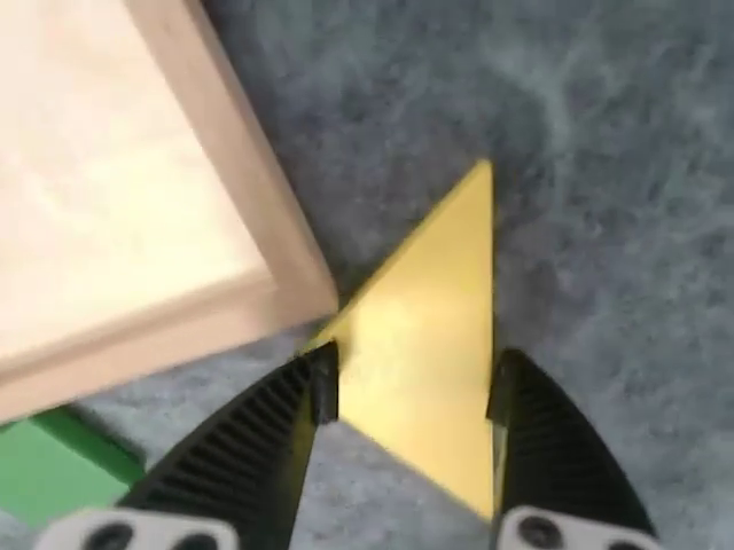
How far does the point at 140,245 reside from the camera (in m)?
0.111

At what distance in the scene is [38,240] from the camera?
110mm

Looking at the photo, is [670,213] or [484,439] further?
[484,439]

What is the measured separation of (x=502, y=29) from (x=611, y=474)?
7.8 cm

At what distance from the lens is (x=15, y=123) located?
9.8cm

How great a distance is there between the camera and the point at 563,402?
0.338 feet

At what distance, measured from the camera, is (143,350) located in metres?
0.116

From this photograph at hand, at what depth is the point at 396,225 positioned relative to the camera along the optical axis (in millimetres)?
110

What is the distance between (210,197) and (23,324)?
0.057 meters

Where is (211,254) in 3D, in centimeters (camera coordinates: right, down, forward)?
(-3.6, -0.4, 11.2)

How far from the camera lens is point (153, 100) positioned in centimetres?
9.6

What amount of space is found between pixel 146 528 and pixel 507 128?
89 millimetres

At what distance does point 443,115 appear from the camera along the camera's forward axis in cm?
9.9

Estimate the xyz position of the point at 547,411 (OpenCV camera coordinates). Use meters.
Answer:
(0.033, 0.027, 0.101)

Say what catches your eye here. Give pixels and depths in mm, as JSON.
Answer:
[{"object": "yellow triangle", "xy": [429, 344], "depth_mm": 117}]

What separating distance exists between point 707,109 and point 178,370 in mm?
128

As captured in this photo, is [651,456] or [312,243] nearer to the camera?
[312,243]

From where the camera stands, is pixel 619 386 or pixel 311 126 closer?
pixel 311 126
